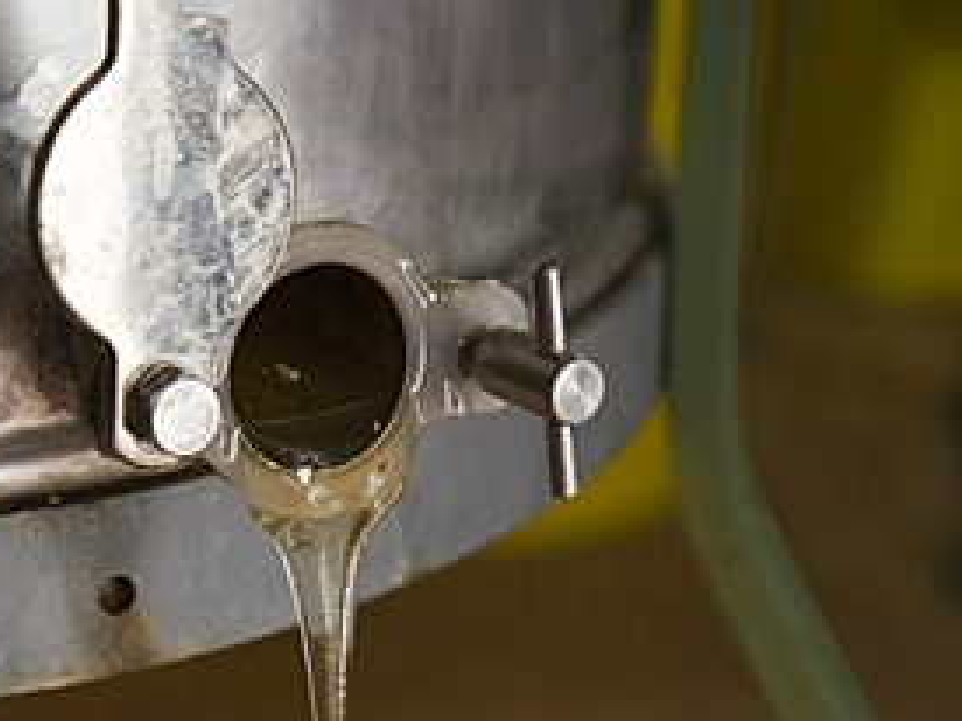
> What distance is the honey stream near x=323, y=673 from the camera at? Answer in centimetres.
88.8 centimetres
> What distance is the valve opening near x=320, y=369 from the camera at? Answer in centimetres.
87.6 centimetres
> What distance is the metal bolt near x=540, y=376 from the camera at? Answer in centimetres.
84.9 centimetres
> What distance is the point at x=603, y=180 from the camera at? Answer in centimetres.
97.2 centimetres
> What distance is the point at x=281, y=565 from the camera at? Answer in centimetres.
88.9 centimetres
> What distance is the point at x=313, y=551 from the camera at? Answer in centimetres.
86.7 centimetres
